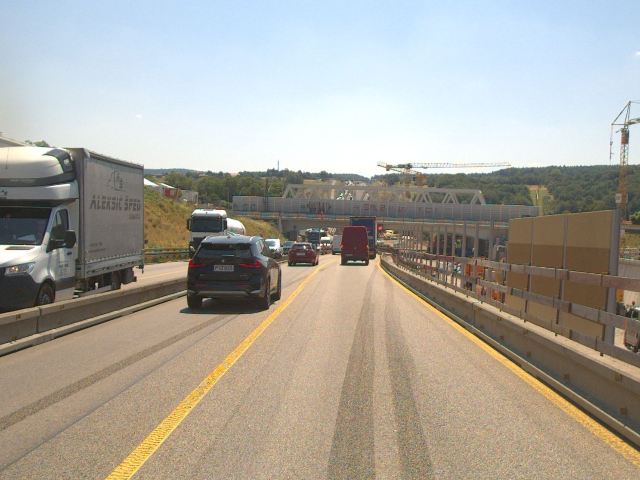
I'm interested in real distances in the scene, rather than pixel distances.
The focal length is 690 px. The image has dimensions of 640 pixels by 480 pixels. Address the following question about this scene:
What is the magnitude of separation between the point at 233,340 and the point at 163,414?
464 cm

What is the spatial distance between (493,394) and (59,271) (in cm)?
963

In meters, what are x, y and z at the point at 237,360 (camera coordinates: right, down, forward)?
(-1.07, 1.49, 9.08)

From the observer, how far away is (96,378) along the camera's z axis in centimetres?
797

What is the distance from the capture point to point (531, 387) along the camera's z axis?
7.52 m

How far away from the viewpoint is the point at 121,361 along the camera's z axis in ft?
29.7

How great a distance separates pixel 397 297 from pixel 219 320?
7.44m

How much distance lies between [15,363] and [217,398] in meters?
3.48

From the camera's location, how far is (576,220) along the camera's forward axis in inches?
1040

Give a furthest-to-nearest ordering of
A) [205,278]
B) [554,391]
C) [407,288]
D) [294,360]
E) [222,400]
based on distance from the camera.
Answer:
[407,288] → [205,278] → [294,360] → [554,391] → [222,400]

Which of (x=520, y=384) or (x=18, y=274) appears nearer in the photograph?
(x=520, y=384)

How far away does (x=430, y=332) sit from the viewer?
475 inches

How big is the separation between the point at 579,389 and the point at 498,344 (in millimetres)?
3465

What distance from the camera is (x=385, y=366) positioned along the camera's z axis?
346 inches

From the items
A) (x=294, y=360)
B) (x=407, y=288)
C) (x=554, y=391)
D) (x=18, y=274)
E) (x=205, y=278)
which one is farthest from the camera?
(x=407, y=288)

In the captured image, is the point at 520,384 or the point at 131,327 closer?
the point at 520,384

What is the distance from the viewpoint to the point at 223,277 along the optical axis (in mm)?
14857

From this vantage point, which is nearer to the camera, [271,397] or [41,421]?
[41,421]

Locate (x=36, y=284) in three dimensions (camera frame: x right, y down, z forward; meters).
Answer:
(-5.21, 0.79, 13.11)

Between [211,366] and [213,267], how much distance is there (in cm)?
601

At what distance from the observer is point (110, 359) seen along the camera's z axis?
9179mm

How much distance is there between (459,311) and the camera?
46.6 feet

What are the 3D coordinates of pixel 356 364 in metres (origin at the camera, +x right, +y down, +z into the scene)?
(0.46, 1.51, 8.81)
